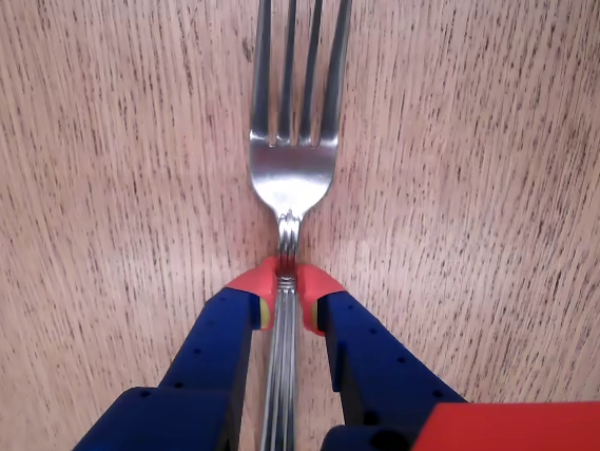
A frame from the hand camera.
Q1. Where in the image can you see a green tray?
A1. Not in this picture.

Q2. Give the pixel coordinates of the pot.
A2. Not in view.

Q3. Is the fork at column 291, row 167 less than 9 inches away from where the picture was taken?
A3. Yes.

